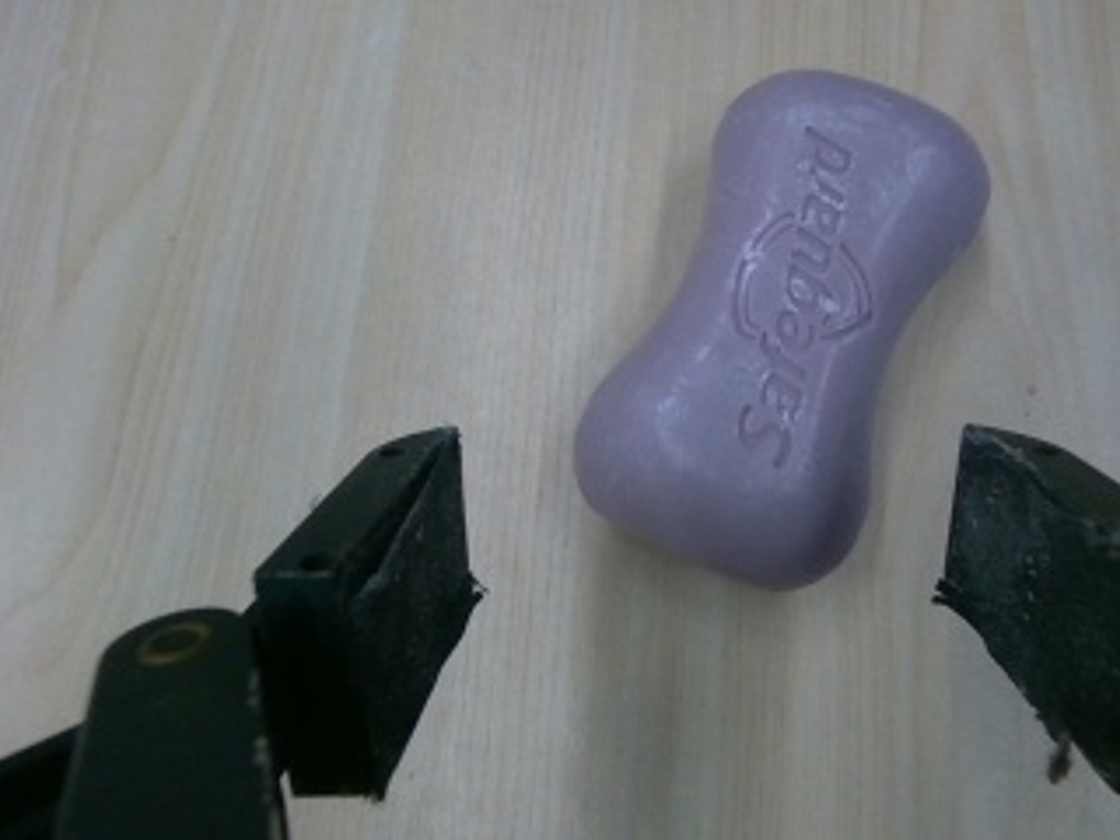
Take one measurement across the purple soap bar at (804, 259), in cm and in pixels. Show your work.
Actual size ~ 8.8 cm
Edge pixels: (687, 558), (873, 86)
Size in the image = sqrt((873 - 687)**2 + (558 - 86)**2) = 507 px
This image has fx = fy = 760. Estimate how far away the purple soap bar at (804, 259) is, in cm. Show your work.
Distance from the camera = focal length * actual size / size in the image = 760 * 8.8 / 507 = 13.2 cm
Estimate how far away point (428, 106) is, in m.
0.174
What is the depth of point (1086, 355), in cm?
15.3
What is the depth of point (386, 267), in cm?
16.7
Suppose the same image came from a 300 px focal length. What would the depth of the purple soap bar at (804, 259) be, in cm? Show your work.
Distance from the camera = focal length * actual size / size in the image = 300 * 8.8 / 507 = 5.2 cm
